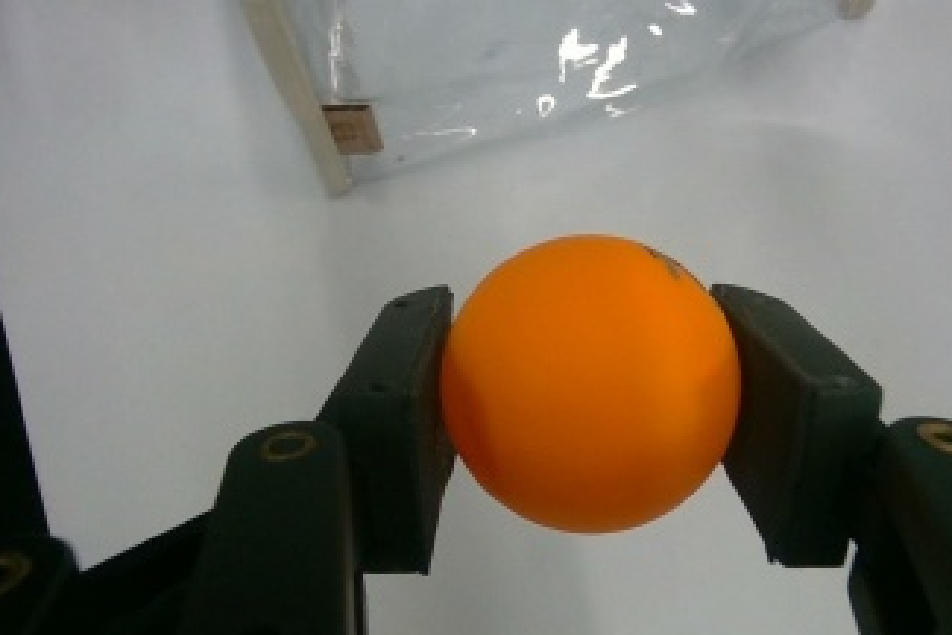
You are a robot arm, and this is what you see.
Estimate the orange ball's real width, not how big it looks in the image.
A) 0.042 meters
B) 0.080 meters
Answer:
A
